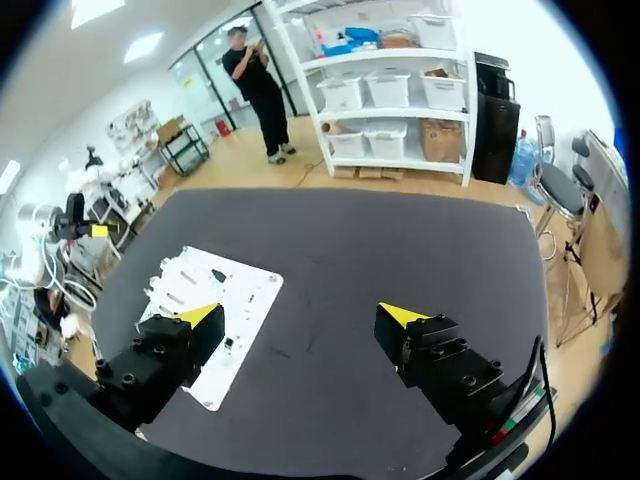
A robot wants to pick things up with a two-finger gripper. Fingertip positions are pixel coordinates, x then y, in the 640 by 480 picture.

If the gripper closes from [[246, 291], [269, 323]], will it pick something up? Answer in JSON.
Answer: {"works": true}

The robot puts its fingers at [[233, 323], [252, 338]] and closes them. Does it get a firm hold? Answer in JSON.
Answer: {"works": false, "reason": "misses"}

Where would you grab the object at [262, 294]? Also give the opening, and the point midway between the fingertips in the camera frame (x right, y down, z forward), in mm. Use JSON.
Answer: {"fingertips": [[248, 323], [273, 283]], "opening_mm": 76, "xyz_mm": [-73, 107, 308]}

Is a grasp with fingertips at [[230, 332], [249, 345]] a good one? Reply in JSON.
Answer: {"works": false, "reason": "slips"}

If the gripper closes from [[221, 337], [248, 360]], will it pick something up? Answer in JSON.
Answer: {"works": true}

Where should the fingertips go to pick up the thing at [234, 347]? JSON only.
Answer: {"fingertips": [[228, 358], [241, 332]]}

